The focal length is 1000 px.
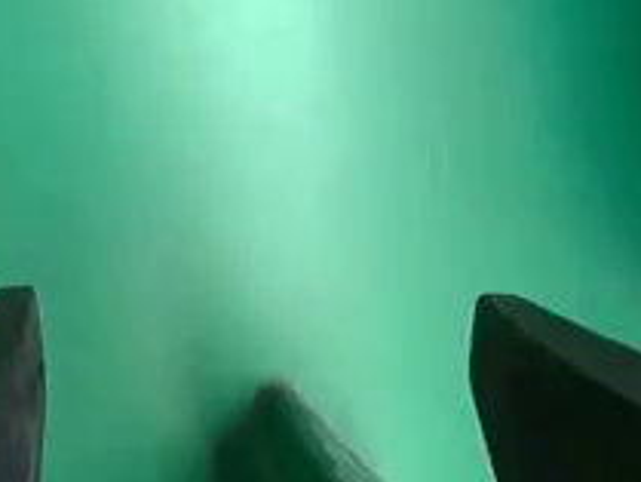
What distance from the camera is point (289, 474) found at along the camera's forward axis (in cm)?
27.7

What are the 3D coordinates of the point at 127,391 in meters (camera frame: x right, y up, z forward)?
(-0.061, -0.047, 0.311)

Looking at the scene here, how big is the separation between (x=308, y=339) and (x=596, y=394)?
0.239 metres

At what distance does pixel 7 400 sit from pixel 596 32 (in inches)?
10.98

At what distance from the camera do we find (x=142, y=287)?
30.4 centimetres

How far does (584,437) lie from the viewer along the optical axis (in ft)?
0.292

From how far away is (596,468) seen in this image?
0.087 meters

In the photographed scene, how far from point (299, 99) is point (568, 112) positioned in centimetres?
8.9

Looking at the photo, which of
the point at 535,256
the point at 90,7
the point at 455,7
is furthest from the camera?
the point at 535,256

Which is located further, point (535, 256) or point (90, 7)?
point (535, 256)

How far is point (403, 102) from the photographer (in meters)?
0.314

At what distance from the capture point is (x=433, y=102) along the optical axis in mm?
317

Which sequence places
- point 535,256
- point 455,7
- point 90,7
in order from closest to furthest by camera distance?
point 90,7 → point 455,7 → point 535,256

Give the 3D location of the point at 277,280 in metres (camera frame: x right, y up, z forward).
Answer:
(-0.015, -0.012, 0.316)

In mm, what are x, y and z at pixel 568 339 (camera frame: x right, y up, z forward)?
(22, -9, 97)

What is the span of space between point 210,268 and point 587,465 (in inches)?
8.95

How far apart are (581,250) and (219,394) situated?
12.7 cm

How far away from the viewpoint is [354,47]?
0.306 metres

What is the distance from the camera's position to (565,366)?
0.091 m

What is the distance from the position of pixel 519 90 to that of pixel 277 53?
0.260ft

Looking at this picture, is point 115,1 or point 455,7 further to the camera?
point 455,7

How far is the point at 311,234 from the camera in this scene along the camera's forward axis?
316mm
